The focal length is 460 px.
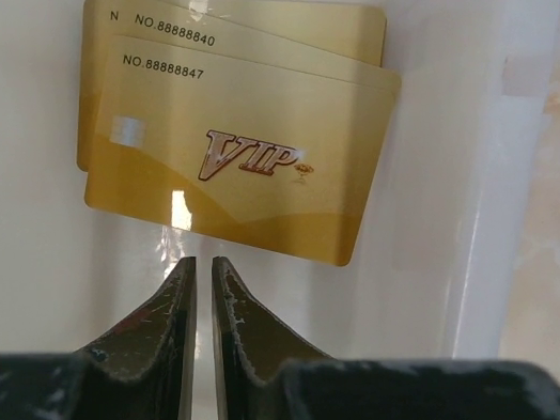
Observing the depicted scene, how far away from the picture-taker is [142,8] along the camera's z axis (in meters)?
0.131

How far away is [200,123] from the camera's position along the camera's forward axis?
13.3cm

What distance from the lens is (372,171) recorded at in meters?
0.141

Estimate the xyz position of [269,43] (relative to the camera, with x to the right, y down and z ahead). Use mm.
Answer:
(-3, -49, 135)

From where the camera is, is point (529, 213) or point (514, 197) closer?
point (514, 197)

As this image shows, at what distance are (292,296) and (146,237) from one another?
58 millimetres

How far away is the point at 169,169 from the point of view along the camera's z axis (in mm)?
133

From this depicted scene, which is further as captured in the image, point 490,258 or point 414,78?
point 414,78

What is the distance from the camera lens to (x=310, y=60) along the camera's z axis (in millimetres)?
136

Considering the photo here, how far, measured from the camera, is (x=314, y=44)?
0.141 m

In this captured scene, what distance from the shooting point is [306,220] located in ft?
0.459

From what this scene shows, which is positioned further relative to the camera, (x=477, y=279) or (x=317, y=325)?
(x=317, y=325)

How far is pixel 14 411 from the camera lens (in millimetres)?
29

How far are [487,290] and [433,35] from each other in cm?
9.5

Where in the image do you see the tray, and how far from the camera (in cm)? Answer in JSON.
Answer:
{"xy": [479, 156], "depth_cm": 9.3}

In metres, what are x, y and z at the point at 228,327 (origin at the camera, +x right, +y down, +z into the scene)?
(-0.010, 0.023, 0.090)

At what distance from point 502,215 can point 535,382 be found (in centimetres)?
6.7

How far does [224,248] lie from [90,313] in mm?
56
